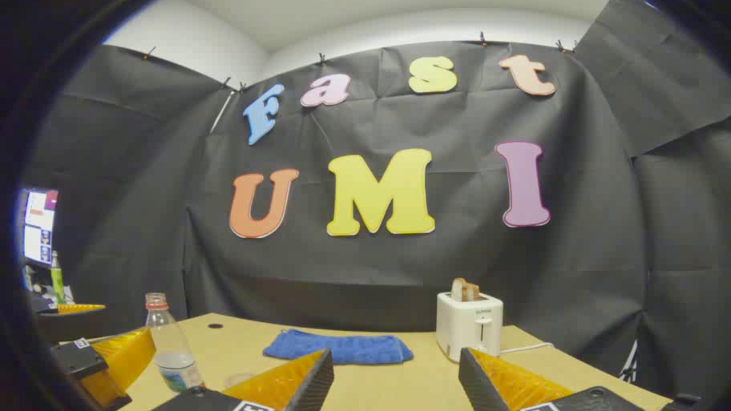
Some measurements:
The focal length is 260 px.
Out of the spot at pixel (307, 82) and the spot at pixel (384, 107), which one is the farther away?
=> The spot at pixel (307, 82).
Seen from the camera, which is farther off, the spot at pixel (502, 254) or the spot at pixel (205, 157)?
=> The spot at pixel (205, 157).
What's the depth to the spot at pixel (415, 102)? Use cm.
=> 97.8 centimetres.
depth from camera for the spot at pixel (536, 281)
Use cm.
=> 66.0 centimetres.
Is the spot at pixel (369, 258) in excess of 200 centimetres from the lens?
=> No.
